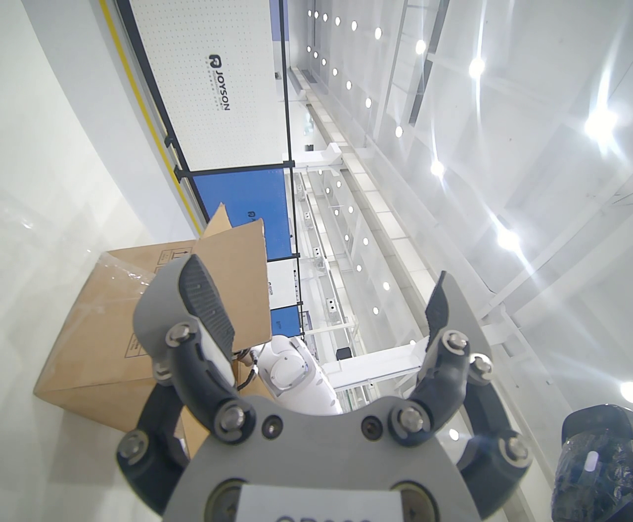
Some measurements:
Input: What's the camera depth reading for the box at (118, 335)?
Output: about 0.9 ft
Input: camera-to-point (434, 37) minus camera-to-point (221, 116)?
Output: about 6.1 ft
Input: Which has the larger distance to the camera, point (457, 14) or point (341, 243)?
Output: point (341, 243)
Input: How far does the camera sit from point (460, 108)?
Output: about 12.5 ft
